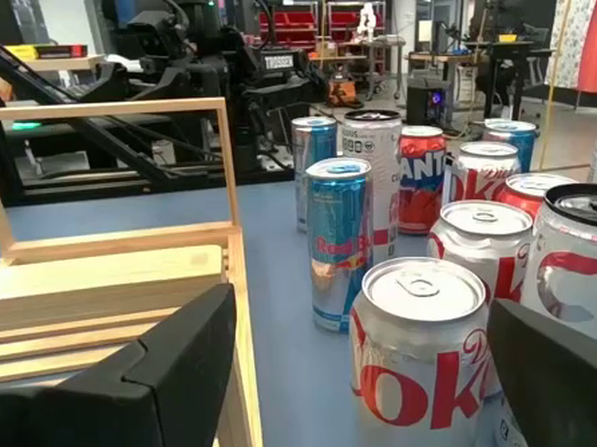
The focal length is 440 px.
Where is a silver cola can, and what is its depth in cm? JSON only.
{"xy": [420, 355], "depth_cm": 17.3}
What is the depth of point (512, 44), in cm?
364.8
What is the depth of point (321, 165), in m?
0.34
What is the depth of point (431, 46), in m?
4.09
